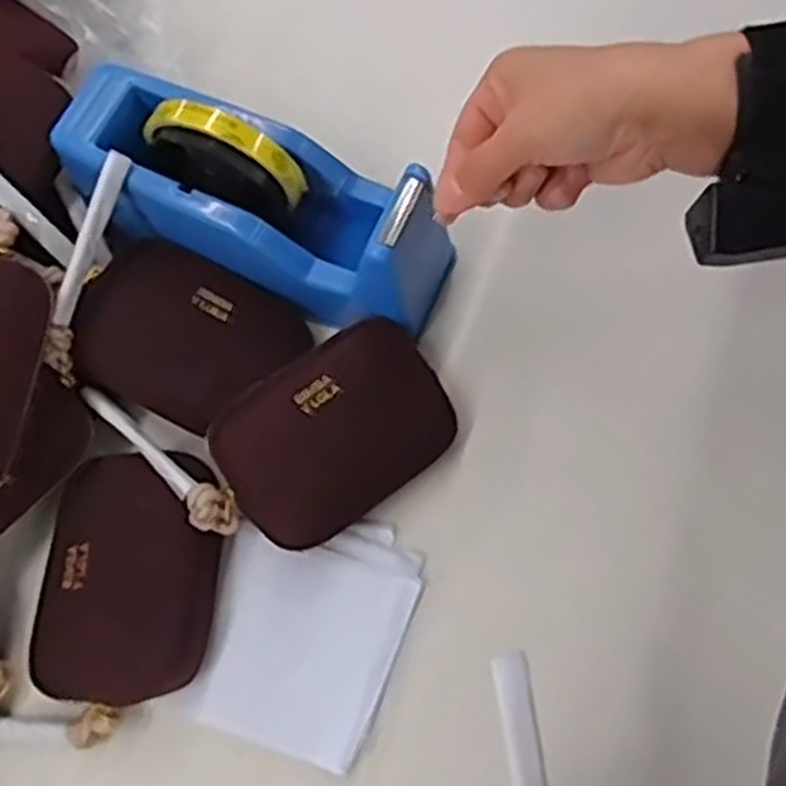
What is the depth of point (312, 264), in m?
0.423
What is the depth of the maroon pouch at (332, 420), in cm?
44.9
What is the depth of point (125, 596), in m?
0.418
